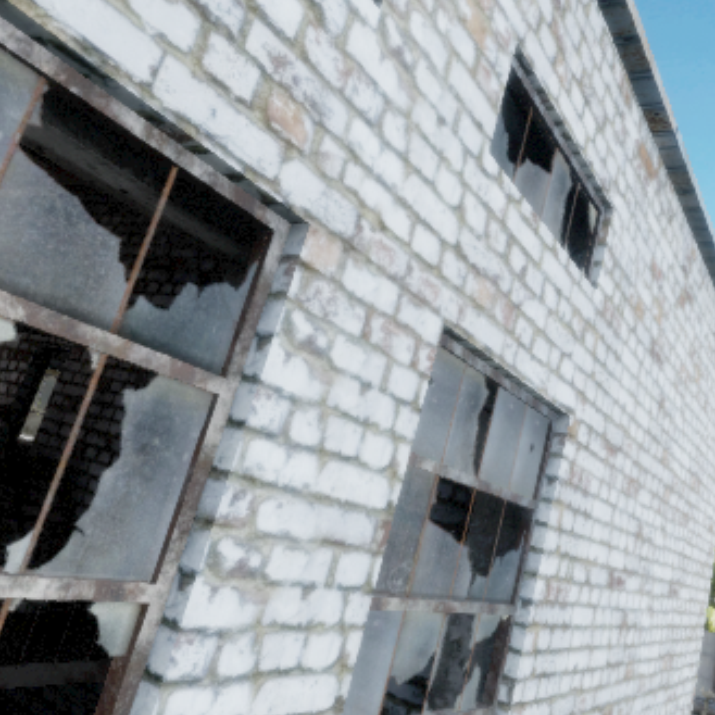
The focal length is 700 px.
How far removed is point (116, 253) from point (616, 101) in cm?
1099

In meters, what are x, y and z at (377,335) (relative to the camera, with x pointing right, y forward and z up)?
(0.15, 4.58, 0.15)

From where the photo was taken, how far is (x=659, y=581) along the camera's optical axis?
36.8 feet

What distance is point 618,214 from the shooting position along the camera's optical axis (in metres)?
8.01

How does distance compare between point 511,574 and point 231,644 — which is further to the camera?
point 511,574

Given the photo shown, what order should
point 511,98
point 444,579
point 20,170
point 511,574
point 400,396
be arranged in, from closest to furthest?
point 400,396
point 511,574
point 444,579
point 511,98
point 20,170

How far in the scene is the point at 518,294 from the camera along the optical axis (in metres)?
6.13

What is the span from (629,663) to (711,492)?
18.4 ft

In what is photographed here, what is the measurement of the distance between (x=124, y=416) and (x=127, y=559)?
2604 mm

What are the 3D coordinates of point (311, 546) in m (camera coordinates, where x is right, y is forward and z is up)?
(-0.25, 4.29, -1.13)

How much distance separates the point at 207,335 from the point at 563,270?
369 cm

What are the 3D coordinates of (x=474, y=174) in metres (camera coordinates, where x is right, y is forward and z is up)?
(0.94, 5.34, 1.44)

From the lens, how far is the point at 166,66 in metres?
3.20

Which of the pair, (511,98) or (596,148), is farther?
(511,98)

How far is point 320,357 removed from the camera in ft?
13.7

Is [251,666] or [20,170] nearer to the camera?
[251,666]

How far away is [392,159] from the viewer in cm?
452

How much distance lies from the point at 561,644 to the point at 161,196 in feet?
21.5

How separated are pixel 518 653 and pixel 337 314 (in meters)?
4.57

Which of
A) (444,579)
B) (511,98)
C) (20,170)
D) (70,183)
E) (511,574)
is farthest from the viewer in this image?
(20,170)

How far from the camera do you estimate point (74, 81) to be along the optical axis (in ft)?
10.0

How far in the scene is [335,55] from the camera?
4.01 m

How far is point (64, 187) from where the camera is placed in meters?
16.8
